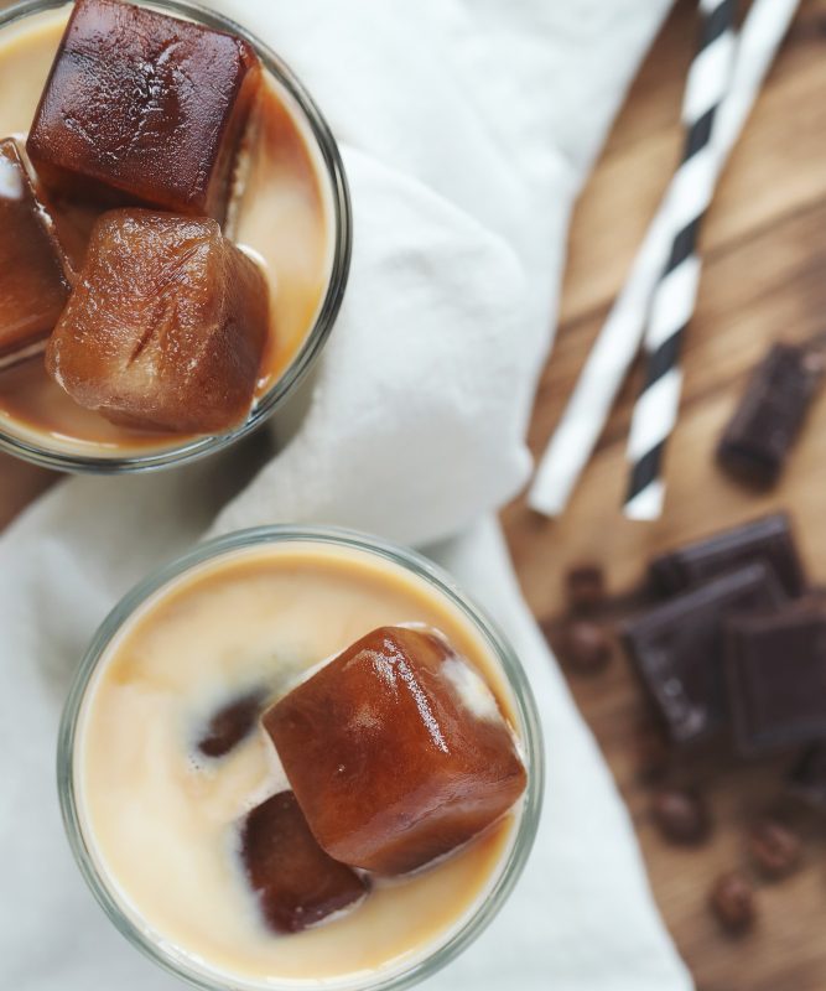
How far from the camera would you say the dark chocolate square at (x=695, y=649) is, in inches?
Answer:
~15.5 inches.
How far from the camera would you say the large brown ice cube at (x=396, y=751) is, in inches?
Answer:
~11.9 inches.
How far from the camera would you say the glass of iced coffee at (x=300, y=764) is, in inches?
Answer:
~12.2 inches.
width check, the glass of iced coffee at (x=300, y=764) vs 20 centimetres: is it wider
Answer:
No.
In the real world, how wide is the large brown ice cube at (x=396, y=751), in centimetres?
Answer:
~3.6 centimetres.
